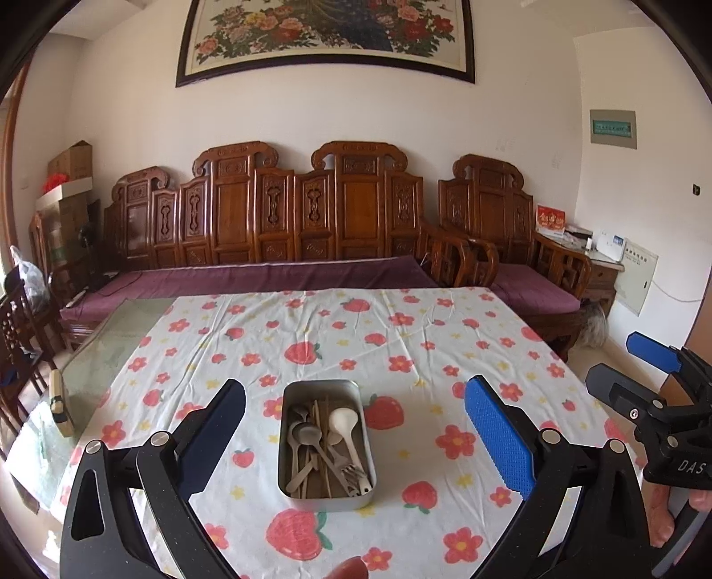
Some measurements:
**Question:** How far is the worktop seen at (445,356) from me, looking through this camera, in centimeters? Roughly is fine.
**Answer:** Somewhere near 58 cm.

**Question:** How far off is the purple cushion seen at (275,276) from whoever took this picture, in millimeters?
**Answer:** Maybe 1227 mm.

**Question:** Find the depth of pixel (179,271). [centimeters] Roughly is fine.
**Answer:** Depth: 128 cm.

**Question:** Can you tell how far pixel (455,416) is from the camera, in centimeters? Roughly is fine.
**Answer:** That's 43 cm.

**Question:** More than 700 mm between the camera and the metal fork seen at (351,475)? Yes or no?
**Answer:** No

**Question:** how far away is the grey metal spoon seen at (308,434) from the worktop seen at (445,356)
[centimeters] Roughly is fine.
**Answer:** I get 35 cm.

